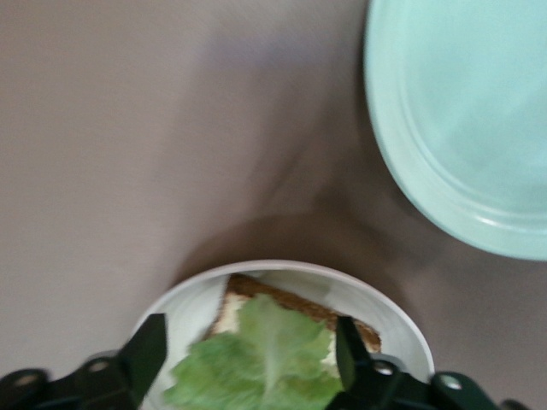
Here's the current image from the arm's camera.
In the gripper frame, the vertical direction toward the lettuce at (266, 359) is down.
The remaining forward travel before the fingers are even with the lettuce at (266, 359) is 0.019 m.
